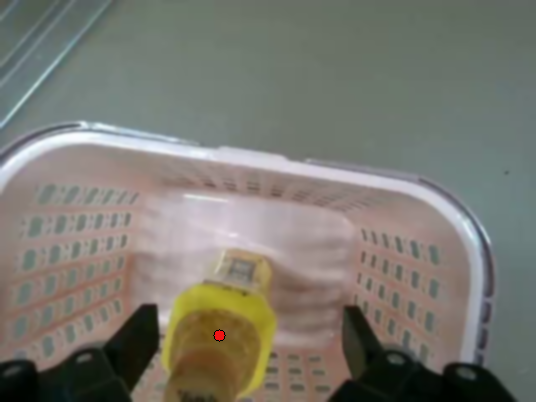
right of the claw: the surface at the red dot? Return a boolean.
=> false
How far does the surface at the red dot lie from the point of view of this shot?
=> The surface at the red dot has a depth from the camera of 15.7 centimetres.
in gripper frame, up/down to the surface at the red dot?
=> In the wrist view, the vertical jog that puts the tool tip in line with the surface at the red dot is 1.3 centimetres down.
